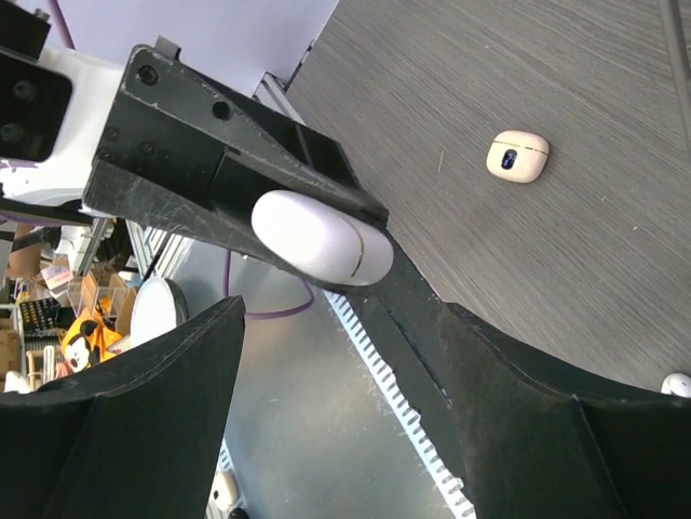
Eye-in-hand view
Of the white rounded form at x=329, y=245 and the white earbud at x=673, y=386, the one the claw is nearest to is the white rounded form.
